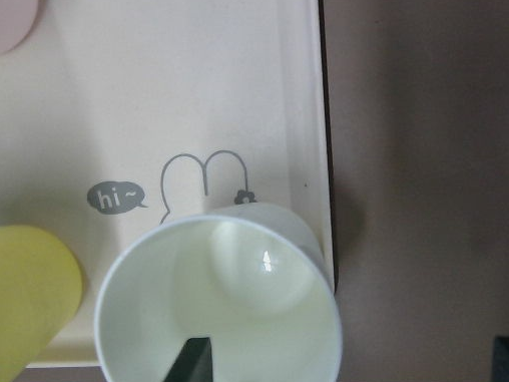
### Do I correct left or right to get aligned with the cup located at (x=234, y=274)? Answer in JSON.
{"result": "left"}

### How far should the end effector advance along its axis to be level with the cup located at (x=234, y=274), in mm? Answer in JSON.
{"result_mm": 69}

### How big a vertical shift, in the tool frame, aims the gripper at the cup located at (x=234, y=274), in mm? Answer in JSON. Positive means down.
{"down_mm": -4}

